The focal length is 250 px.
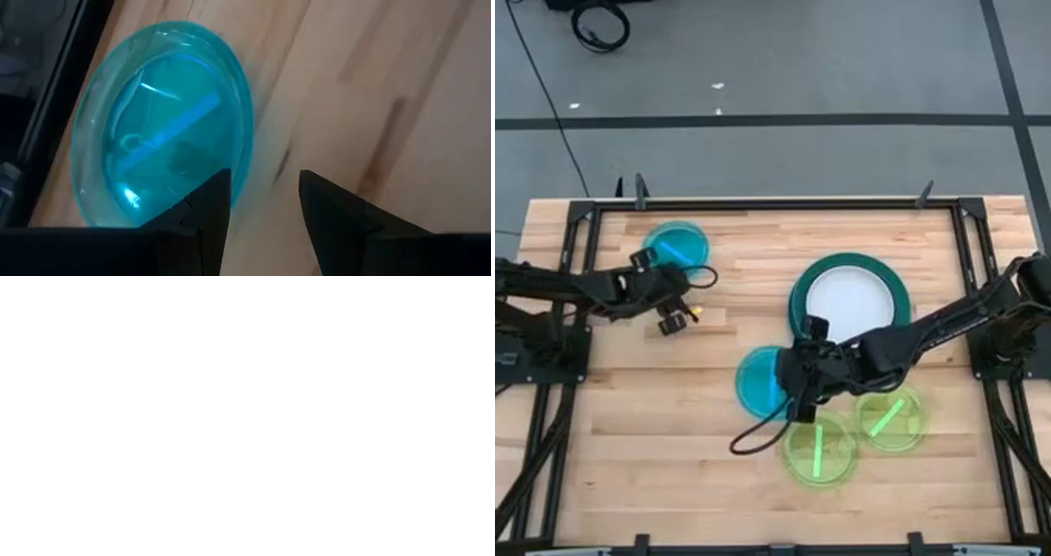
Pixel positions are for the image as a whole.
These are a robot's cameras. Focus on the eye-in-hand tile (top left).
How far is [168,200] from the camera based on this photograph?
5.77 inches

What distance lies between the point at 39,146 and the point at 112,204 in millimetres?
113

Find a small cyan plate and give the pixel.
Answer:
[162, 126]

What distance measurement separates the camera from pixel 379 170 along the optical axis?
109 millimetres

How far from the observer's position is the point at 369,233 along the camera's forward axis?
0.058 meters

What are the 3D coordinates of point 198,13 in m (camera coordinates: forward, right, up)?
(0.172, -0.034, 0.088)

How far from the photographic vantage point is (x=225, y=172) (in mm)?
101

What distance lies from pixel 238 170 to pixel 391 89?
8.3cm

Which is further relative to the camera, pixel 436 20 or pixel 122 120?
pixel 122 120

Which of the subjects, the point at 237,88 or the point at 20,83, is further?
the point at 20,83

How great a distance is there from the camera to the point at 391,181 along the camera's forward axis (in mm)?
105

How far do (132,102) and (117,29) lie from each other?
81mm

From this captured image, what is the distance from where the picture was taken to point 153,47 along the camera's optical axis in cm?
17.4

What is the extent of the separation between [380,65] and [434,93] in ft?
0.082

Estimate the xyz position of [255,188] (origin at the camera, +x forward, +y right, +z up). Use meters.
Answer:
(0.133, 0.004, -0.025)

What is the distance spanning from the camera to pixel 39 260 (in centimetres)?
3.5

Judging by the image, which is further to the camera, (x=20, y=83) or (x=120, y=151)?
(x=20, y=83)

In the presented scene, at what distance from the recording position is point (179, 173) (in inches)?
5.81
